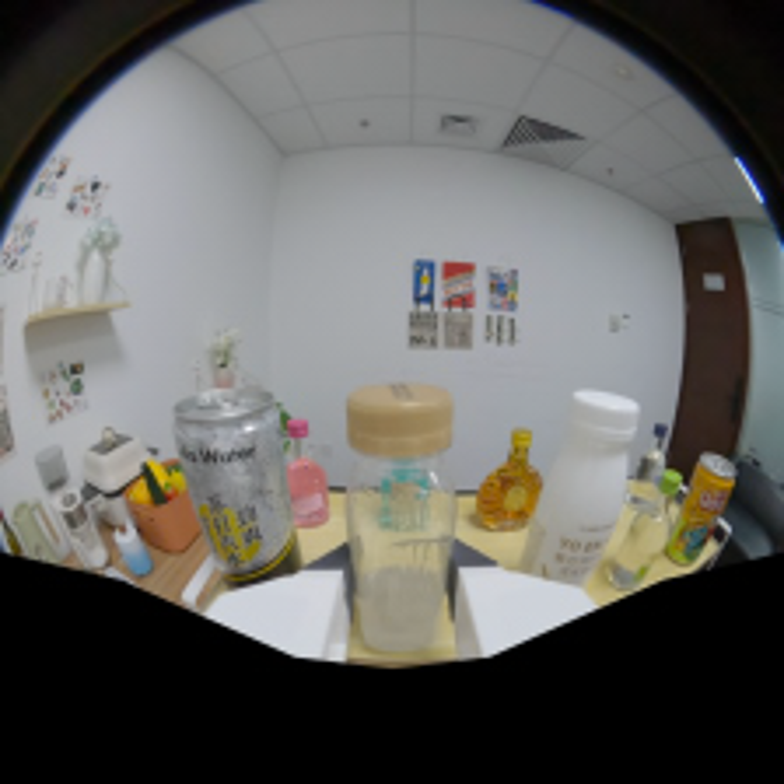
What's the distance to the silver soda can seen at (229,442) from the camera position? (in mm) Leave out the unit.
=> 112
